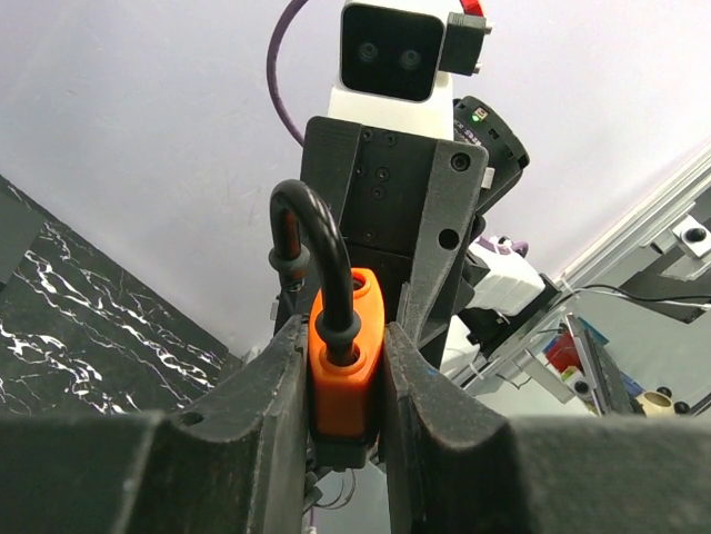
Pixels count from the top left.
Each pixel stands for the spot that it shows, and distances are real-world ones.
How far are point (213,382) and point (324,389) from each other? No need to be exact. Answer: approximately 0.61m
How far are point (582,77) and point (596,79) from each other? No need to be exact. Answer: approximately 0.02m
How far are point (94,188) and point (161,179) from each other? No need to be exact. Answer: approximately 0.10m
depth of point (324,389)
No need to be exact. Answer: approximately 0.11m
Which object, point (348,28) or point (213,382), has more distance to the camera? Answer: point (213,382)
